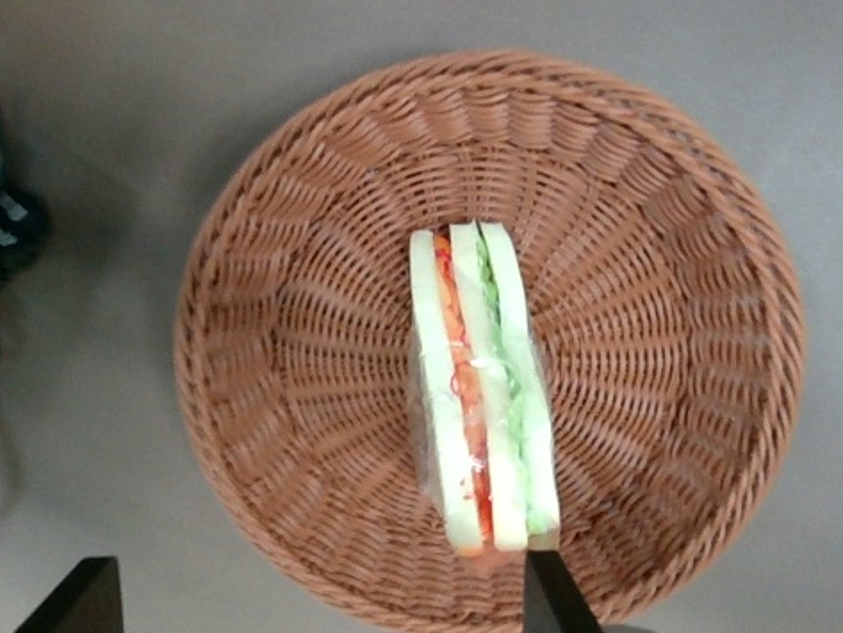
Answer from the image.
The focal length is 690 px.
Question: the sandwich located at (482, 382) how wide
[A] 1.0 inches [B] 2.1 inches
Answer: [B] 2.1 inches

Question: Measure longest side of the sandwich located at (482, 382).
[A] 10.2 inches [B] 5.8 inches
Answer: [B] 5.8 inches

